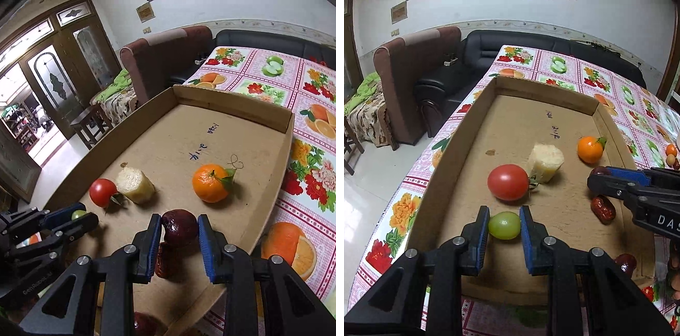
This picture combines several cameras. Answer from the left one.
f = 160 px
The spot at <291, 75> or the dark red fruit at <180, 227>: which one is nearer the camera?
The dark red fruit at <180, 227>.

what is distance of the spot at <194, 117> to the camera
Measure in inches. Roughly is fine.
9 inches.

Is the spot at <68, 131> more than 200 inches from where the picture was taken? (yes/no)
No.

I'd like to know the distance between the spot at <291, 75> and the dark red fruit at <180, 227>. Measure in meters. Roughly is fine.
0.36 meters.

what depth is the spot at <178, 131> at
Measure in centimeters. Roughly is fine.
23 centimeters.

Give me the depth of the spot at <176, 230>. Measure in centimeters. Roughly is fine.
11 centimeters.

